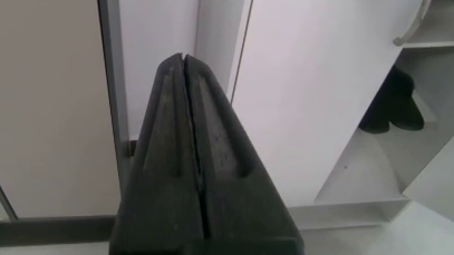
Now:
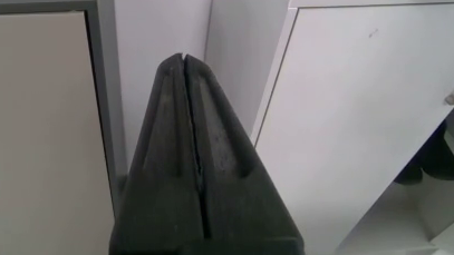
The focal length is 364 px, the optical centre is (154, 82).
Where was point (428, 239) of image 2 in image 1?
[400, 190]
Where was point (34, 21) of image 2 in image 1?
out of view
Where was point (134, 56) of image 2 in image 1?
[134, 24]
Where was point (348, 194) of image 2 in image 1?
[321, 137]
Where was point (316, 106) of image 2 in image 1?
[284, 46]
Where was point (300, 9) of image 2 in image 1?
out of view
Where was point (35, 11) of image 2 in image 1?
out of view
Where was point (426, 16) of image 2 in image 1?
out of view
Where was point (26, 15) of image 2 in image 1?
out of view
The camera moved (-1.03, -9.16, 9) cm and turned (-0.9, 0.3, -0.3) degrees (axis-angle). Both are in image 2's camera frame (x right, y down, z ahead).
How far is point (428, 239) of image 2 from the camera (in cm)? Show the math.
In image 1: (400, 190)
Lens distortion: too large to triangulate
Depth ≈ 76.8 cm
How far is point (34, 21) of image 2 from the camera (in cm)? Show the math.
In image 1: out of view, so can't triangulate
Depth ≈ 34.7 cm
